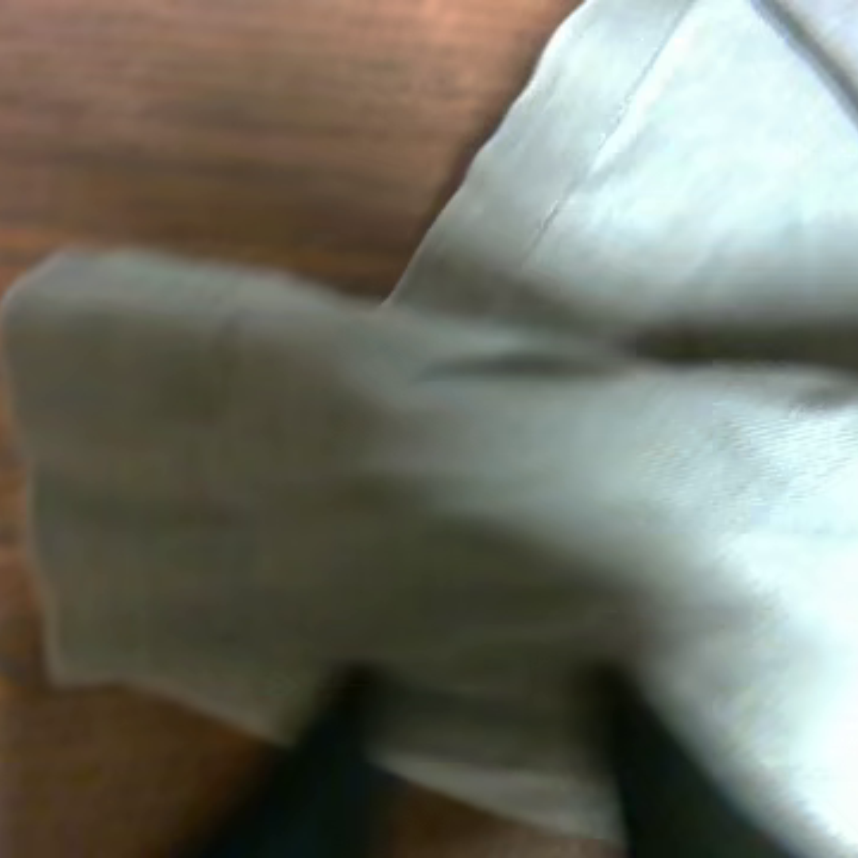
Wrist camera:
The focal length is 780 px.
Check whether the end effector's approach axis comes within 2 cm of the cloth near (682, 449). No
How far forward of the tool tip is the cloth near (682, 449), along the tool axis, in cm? 3 cm
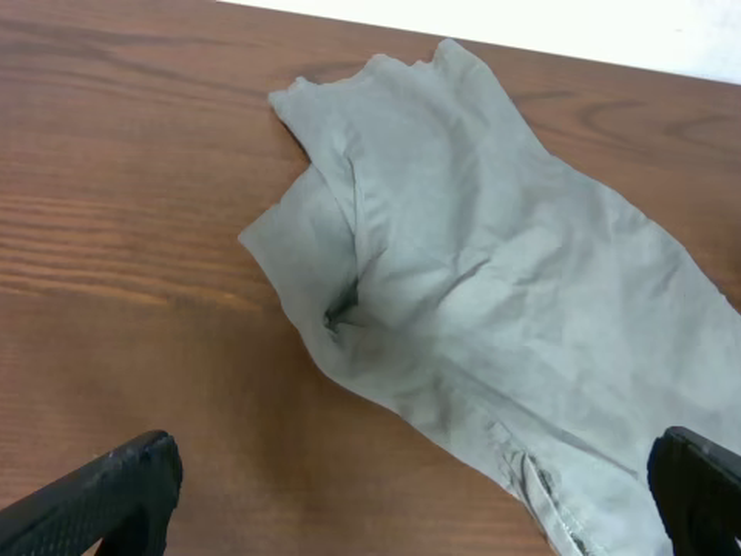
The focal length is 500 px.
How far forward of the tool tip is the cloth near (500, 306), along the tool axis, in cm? 26 cm
